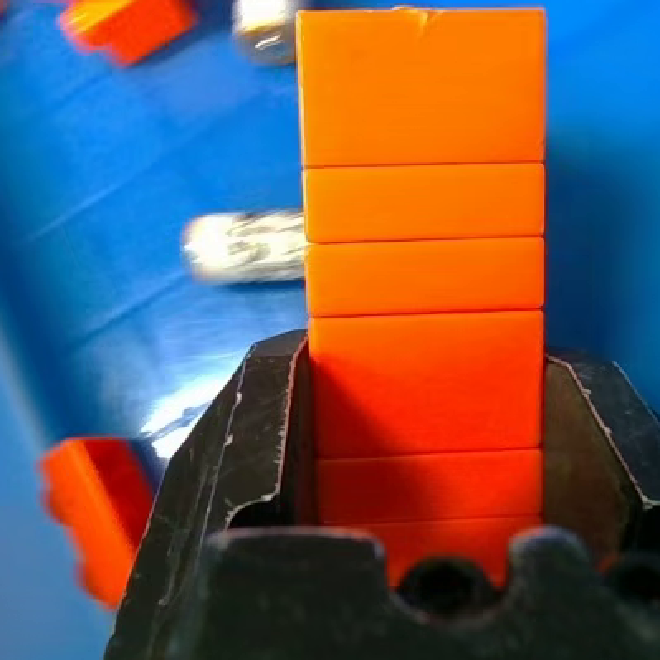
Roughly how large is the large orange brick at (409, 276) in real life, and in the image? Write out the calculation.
True span: about 3.2 cm
Endpoints: (306, 280), (542, 273)
Span in pixels = sqrt((542 - 306)^2 + (280 - 273)^2) = 236 px
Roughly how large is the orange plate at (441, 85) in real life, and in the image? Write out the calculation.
True span: about 3.3 cm
Endpoints: (299, 89), (544, 83)
Span in pixels = sqrt((544 - 299)^2 + (89 - 83)^2) = 245 px
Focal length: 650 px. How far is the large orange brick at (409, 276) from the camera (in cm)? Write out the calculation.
Distance from the camera = focal length * true span / span in pixels = 650 * 3.2 / 236 = 8.8 cm
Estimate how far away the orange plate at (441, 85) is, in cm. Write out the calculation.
Distance from the camera = focal length * true span / span in pixels = 650 * 3.3 / 245 = 8.8 cm
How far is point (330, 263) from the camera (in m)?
0.089
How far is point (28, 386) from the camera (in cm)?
12.7
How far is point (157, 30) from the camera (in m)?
0.139
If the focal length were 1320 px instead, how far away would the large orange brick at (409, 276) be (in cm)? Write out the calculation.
Distance from the camera = focal length * true span / span in pixels = 1320 * 3.2 / 236 = 17.9 cm
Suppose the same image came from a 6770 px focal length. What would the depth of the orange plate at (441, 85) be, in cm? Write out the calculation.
Distance from the camera = focal length * true span / span in pixels = 6770 * 3.3 / 245 = 91.2 cm
